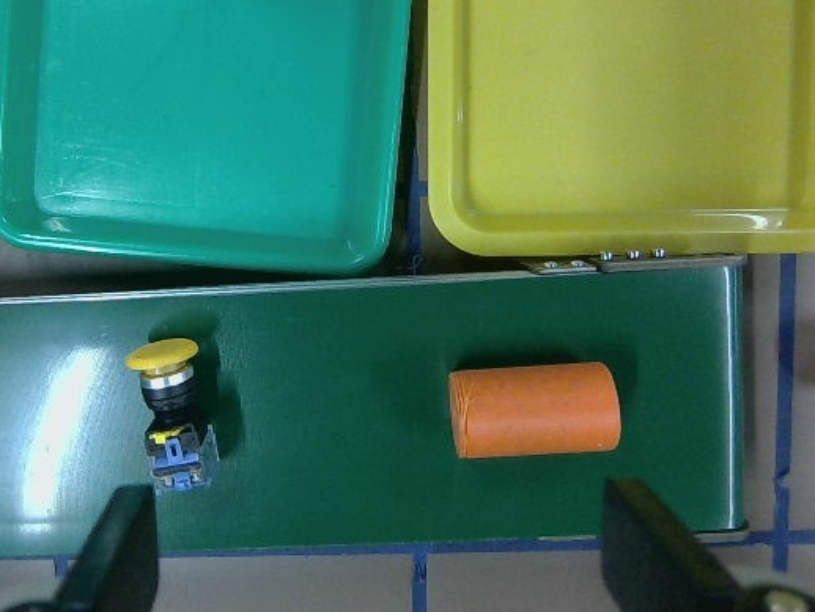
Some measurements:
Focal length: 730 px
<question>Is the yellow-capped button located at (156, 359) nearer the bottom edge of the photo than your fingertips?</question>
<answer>no</answer>
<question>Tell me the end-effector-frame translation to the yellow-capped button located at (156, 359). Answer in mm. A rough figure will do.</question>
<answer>left 100 mm; down 35 mm; forward 229 mm</answer>
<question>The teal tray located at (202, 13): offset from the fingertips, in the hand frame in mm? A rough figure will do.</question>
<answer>left 87 mm; up 163 mm; forward 322 mm</answer>
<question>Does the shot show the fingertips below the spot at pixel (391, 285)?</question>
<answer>yes</answer>
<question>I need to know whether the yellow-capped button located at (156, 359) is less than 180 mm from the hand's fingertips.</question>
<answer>no</answer>
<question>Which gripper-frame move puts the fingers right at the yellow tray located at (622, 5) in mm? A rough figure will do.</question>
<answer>right 174 mm; up 166 mm; forward 313 mm</answer>
